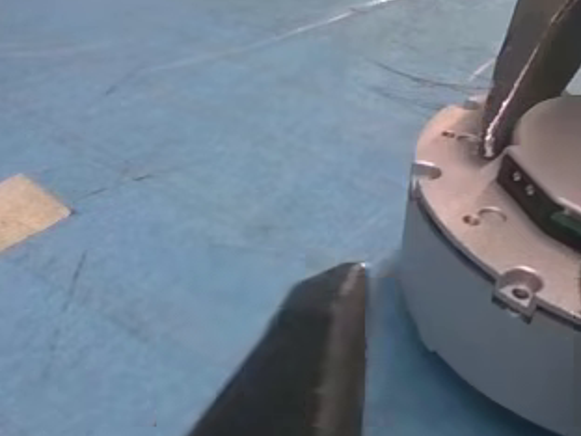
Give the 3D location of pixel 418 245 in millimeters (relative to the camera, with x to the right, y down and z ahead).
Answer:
(25, 5, 138)

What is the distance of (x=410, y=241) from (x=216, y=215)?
64 millimetres

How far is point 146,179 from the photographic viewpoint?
203 millimetres

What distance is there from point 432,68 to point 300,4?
0.254 feet

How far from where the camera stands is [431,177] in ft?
0.469

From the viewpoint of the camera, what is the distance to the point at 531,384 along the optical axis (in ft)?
0.403

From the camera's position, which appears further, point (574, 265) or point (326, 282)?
point (574, 265)

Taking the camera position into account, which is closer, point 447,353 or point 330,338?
point 330,338

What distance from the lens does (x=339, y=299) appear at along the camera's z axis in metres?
0.083

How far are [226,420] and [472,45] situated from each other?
10.11 inches

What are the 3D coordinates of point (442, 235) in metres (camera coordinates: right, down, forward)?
(0.028, 0.003, 0.130)

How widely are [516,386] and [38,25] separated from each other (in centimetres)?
23.1

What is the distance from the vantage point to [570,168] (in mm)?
131

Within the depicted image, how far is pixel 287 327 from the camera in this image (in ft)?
0.265

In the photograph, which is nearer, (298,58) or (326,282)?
(326,282)

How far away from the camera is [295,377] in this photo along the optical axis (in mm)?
71

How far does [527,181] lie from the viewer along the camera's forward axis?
5.14 inches

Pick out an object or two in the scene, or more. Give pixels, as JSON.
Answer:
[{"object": "housing", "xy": [578, 304]}]
